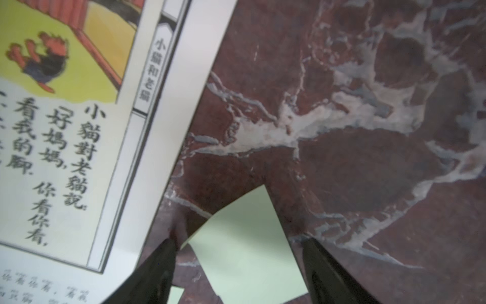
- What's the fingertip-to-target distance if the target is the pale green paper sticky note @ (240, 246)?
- The fingertips are 0.003 metres from the pale green paper sticky note @ (240, 246).
